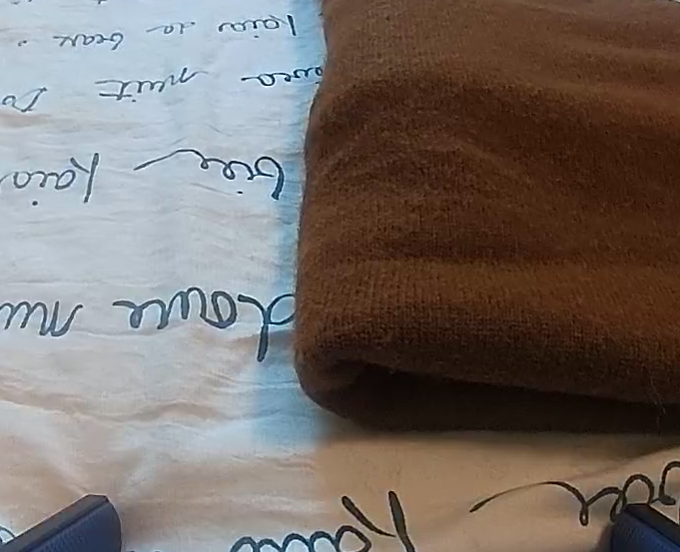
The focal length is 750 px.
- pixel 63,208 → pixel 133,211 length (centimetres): 2.4
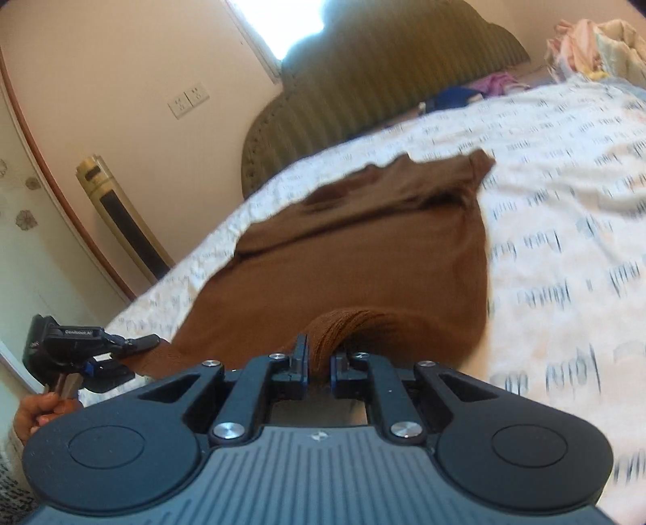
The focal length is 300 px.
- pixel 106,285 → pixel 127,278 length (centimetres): 11.6
